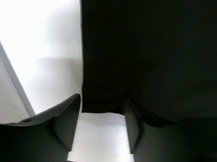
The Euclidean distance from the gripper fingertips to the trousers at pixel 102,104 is 1.3 cm.
